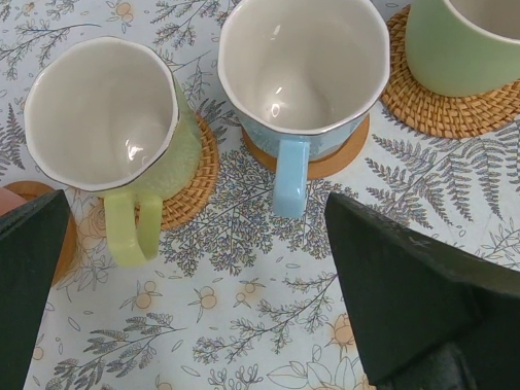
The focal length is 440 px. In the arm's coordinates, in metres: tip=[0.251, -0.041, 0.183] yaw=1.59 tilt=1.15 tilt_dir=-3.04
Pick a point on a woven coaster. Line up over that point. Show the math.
Woven coaster: at (443, 116)
Spot straight below the gripper: (246, 239)
Error right in the image ≈ 0.138 m
Error up in the image ≈ 0.079 m
Image right, in the arm's axes = (cos(yaw), sin(yaw)) = (cos(1.59), sin(1.59)) = (-0.019, 1.000)
Image up, in the arm's axes = (-sin(yaw), cos(yaw)) = (-1.000, -0.019)
Move = error right * image right + error up * image up = 0.138 * (-0.019, 1.000) + 0.079 * (-1.000, -0.019) = (-0.082, 0.136) m
Target = tip + move = (0.251, -0.041) + (-0.082, 0.136) = (0.169, 0.095) m
Distance to move = sqrt((-0.082)^2 + 0.136^2) = 0.159 m
Lined up already (within 0.02 m)? 0.159 >= 0.02, so no
